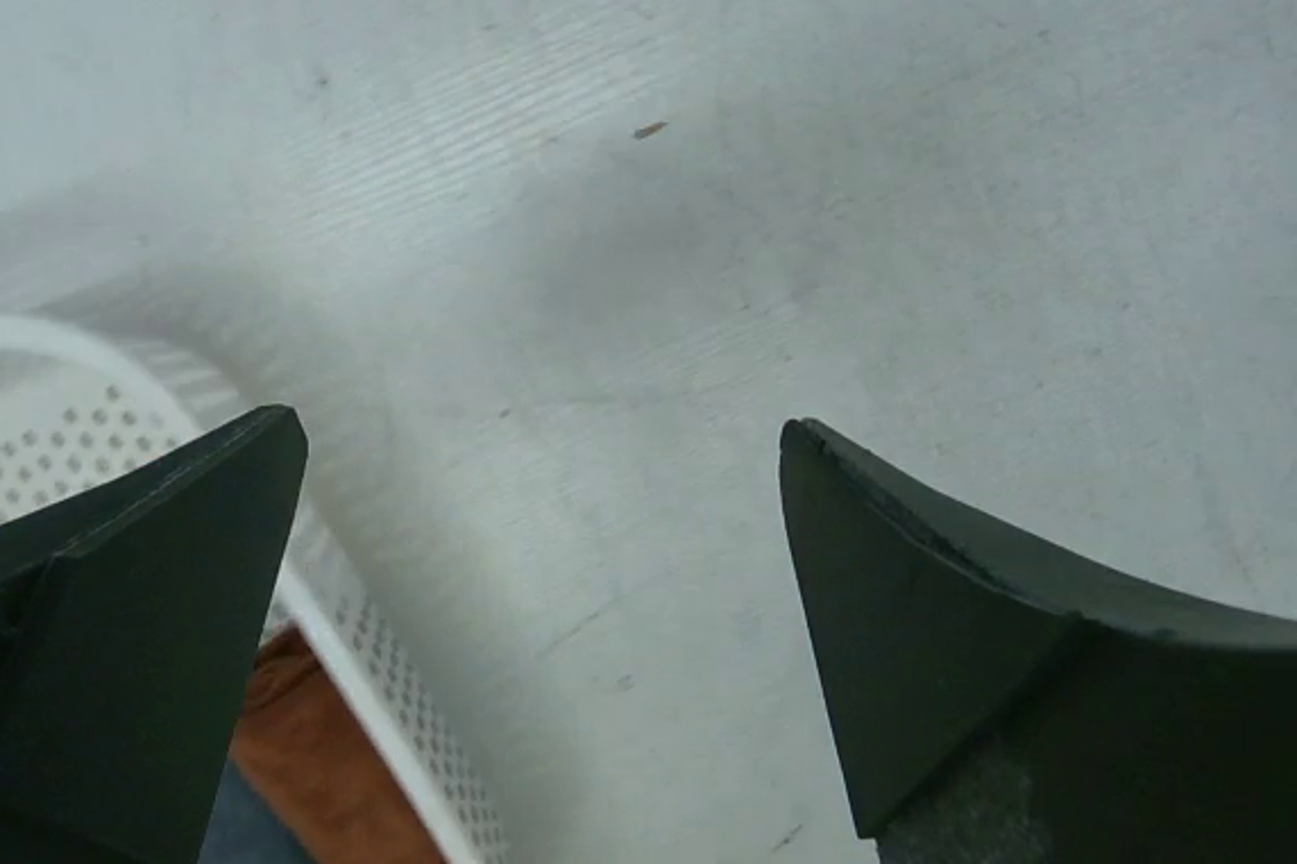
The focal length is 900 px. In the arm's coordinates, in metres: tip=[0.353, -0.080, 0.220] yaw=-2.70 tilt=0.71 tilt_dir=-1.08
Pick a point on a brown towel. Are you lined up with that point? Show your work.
Brown towel: at (302, 749)
Going straight down, the gripper lands at: (582, 282)
Error right in the image: about -0.097 m
Error up in the image: about -0.164 m
Image right, in the arm's axes = (cos(yaw), sin(yaw)) = (cos(-2.70), sin(-2.70)) = (-0.904, -0.427)
Image up, in the arm's axes = (-sin(yaw), cos(yaw)) = (0.427, -0.904)
Move = error right * image right + error up * image up = -0.097 * (-0.904, -0.427) + (-0.164) * (0.427, -0.904) = (0.018, 0.190) m
Target = tip + move = (0.353, -0.080) + (0.018, 0.190) = (0.371, 0.110) m
Length of the move = sqrt(0.018^2 + 0.190^2) = 0.191 m
Lined up (within 0.02 m)? 0.191 >= 0.02, so no
